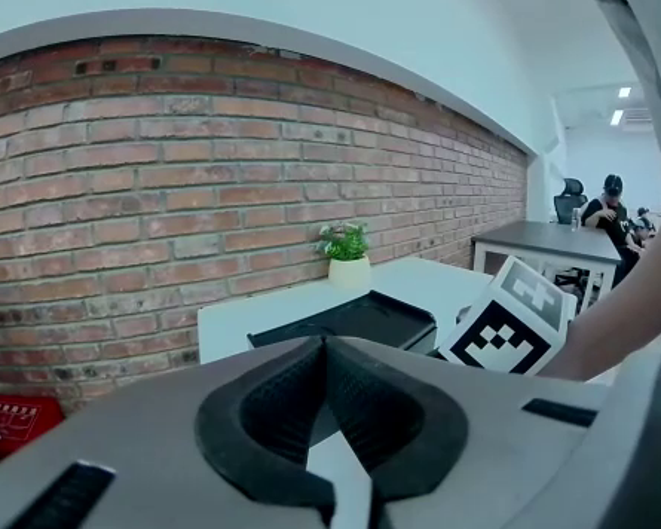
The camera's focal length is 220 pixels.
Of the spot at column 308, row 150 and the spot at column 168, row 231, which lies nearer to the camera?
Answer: the spot at column 168, row 231
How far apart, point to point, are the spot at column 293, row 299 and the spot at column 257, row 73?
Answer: 65.4 cm
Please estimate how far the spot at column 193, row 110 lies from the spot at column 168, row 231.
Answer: 31.3 cm
